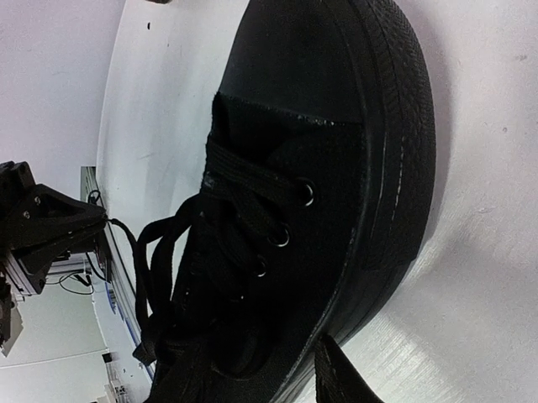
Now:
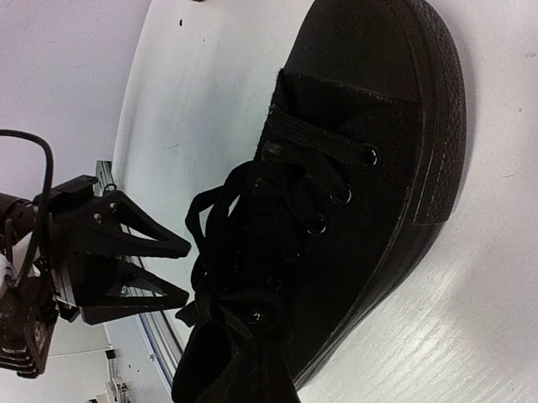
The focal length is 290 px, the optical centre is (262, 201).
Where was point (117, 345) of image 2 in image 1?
[112, 348]
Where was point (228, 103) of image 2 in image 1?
[189, 113]
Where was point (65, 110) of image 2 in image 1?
[46, 120]
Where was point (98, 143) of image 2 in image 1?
[81, 151]
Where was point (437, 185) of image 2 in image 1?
[391, 224]
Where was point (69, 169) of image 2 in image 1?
[54, 178]
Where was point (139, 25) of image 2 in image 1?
[115, 29]
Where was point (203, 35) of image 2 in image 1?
[167, 40]
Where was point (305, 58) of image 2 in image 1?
[235, 74]
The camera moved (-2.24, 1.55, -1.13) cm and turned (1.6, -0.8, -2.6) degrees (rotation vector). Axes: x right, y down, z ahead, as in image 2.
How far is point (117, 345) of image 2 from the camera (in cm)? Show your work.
In image 1: (112, 348)
Lens distortion: too large to triangulate
Estimated depth ≈ 63.6 cm
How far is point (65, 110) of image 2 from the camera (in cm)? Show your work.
In image 1: (46, 120)
Lens distortion: too large to triangulate
Estimated depth ≈ 50.6 cm
